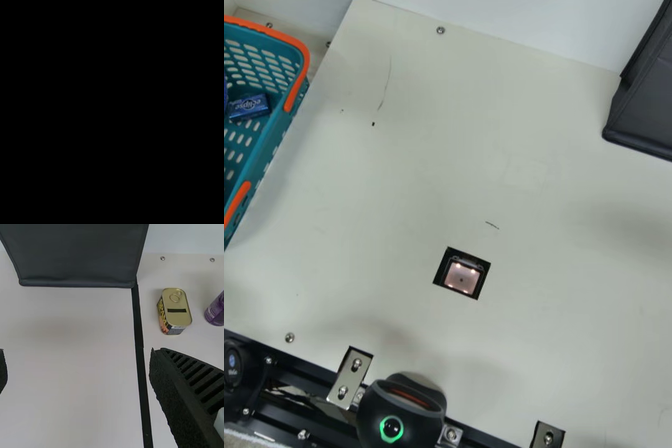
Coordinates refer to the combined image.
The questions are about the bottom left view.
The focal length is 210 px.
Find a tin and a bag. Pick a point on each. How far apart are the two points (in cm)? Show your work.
Tin: pixel (174, 312), depth ≈ 46.2 cm
Bag: pixel (77, 253), depth ≈ 45.5 cm
Offset across the image ≈ 24.9 cm
Depth offset = 46.2 − 45.5 = 0.7 cm
Straight-line distance = √(offset across the image² + depth offset²) = √(24.9² + 0.7²) = 24.9 cm
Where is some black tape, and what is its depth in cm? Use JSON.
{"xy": [140, 347], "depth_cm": 47.6}
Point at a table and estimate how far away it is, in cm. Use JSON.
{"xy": [72, 400], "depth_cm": 42.5}
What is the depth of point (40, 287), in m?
0.545
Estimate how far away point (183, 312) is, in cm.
46.2
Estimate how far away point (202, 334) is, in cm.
49.2
